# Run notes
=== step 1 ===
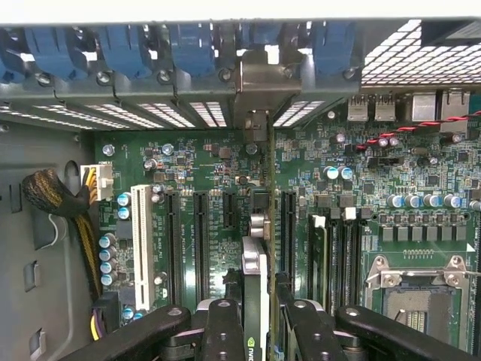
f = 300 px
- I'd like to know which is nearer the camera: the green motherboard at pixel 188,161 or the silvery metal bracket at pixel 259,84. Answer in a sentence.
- Looking at the green motherboard at pixel 188,161 and the silvery metal bracket at pixel 259,84, what sits nearer the lens is the silvery metal bracket.
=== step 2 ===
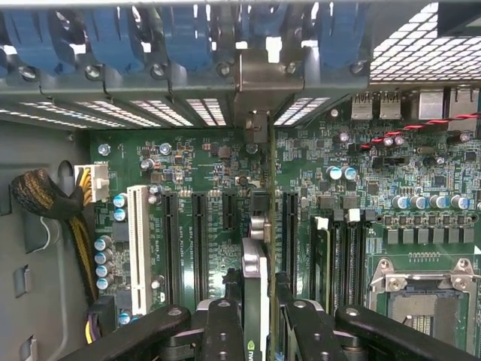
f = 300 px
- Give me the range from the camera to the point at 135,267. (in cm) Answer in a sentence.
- Along the camera's viewing axis, the point at 135,267 is 19.4 cm out.
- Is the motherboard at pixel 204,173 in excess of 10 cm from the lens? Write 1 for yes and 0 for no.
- 1
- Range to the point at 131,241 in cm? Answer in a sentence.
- The z-distance from the camera to the point at 131,241 is 19.2 cm.
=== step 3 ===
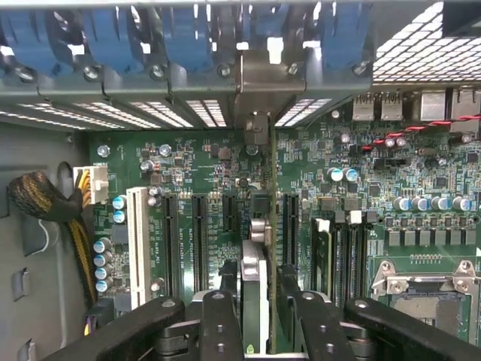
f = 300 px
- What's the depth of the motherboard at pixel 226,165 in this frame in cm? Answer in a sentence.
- Seen from the camera, the motherboard at pixel 226,165 lies at a depth of 20.0 cm.
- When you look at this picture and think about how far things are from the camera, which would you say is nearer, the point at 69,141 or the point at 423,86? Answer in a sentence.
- Measured from the camera, the closer of the point at 69,141 and the point at 423,86 is the point at 423,86.
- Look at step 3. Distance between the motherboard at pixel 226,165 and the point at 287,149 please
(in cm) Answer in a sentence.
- Measured point to point, the motherboard at pixel 226,165 and the point at 287,149 are 4.2 cm apart.
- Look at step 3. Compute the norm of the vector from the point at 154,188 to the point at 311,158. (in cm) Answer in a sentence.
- From the point at 154,188 to the point at 311,158 it is 10.7 cm.
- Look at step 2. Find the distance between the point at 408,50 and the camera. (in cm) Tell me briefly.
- The point at 408,50 is at a depth of 11.4 cm.
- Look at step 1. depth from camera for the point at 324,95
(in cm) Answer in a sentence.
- Judging by eye, the point at 324,95 is 10.4 cm from the camera.
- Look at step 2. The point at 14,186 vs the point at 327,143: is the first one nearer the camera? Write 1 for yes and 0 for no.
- 1
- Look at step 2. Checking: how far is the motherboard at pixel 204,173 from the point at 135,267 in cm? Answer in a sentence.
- The distance from the motherboard at pixel 204,173 to the point at 135,267 is 7.7 cm.
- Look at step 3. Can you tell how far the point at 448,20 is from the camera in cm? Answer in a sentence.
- The range from the camera to the point at 448,20 is 7.1 cm.
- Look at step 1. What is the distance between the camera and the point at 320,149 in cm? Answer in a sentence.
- Seen from the camera, the point at 320,149 lies at a depth of 20.7 cm.
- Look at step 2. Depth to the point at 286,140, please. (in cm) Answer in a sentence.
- From the lens, the point at 286,140 is about 20.0 cm away.
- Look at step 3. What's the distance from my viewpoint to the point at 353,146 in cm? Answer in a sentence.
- Relative to the camera, the point at 353,146 sits at a depth of 19.8 cm.
